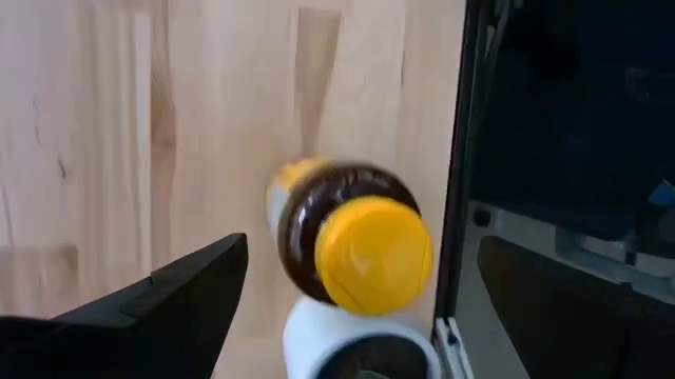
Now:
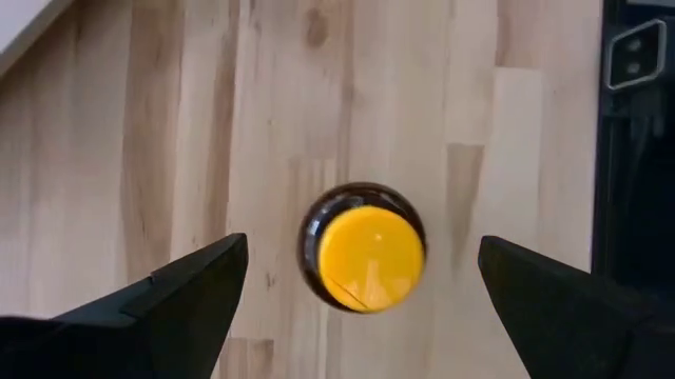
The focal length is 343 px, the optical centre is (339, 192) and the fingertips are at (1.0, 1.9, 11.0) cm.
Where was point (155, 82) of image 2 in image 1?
out of view
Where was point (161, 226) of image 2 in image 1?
out of view
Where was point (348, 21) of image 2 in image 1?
out of view
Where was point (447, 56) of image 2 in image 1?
out of view
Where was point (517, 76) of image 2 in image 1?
out of view
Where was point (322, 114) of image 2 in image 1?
out of view
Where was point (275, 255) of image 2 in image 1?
[70, 137]
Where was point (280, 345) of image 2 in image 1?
[86, 253]
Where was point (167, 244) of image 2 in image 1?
out of view
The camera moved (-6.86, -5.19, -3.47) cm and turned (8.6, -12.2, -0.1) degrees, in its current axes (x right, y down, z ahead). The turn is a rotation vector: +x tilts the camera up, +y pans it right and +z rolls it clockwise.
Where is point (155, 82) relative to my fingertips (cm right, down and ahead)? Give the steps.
In image 1: out of view, so can't triangulate
Depth by eye ≈ 27.7 cm
Right of the camera ≈ -15.1 cm
Down from the camera ≈ -9.0 cm
From the fingertips = (right, down, depth) - fingertips = (-15.1, -9.0, 27.7) - (1.0, 1.9, 11.0) = (-16.1, -10.9, 16.7) cm
Between the fingers? no
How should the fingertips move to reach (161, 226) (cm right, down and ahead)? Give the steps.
In image 1: out of view, so can't triangulate
Depth by eye ≈ 27.7 cm
Right of the camera = (x - centre x) × depth / focal length = (161 - 339) × 27.7 / 343 = -14.4 cm
Down from the camera = (y - centre y) × depth / focal length = (226 - 192) × 27.7 / 343 = 2.7 cm
From the fingertips = (right, down, depth) - fingertips = (-14.4, 2.7, 27.7) - (1.0, 1.9, 11.0) = (-15.4, 0.8, 16.7) cm
Between the fingers? no
